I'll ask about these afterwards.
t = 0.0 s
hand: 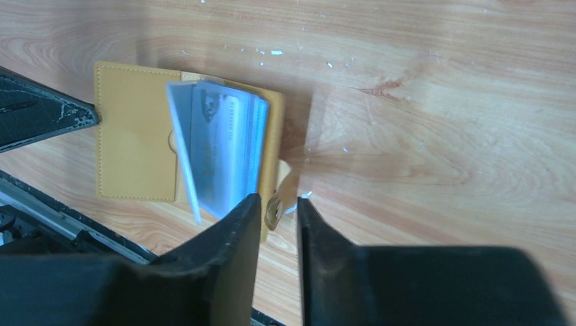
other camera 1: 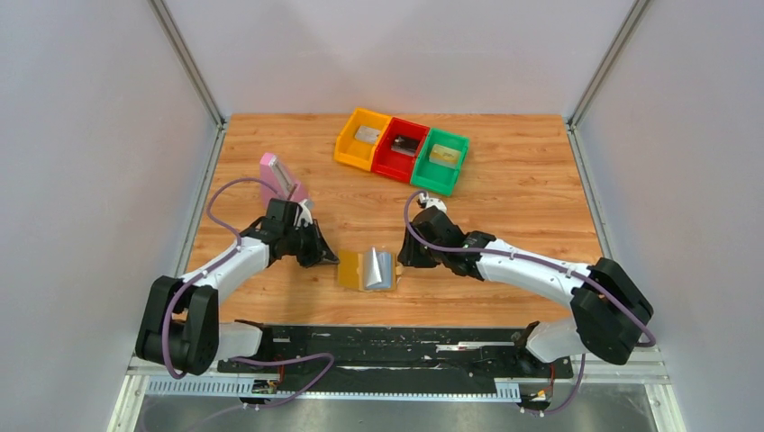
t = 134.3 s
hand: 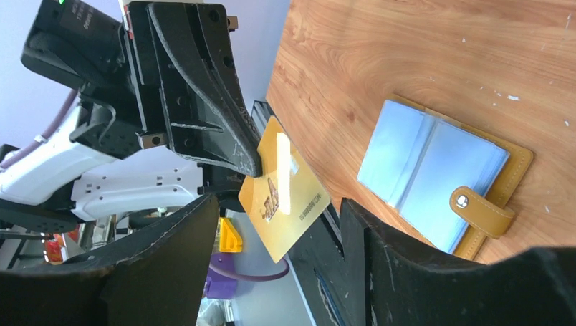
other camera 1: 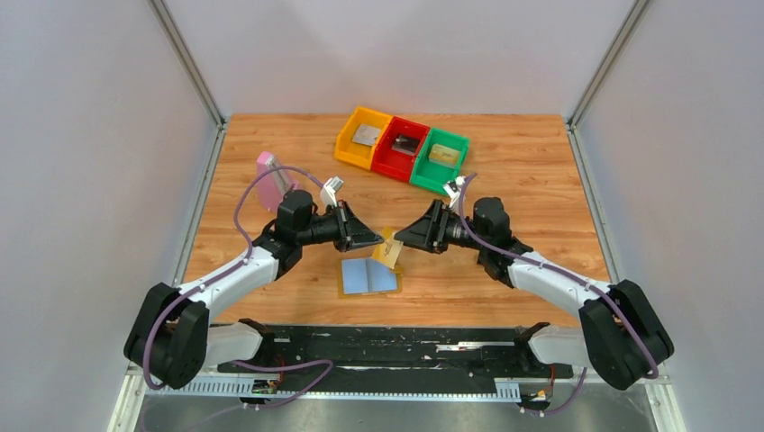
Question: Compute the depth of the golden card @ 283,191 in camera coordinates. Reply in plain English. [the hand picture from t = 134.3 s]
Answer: That's 0.159 metres.

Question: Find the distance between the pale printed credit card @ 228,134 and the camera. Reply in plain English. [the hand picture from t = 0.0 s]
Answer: Roughly 0.183 metres.

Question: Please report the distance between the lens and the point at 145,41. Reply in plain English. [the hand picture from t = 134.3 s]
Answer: About 0.193 metres.

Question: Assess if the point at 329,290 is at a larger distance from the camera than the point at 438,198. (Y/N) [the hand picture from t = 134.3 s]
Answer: Y

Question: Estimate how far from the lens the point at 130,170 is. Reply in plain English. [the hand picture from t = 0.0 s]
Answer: Around 0.230 metres.

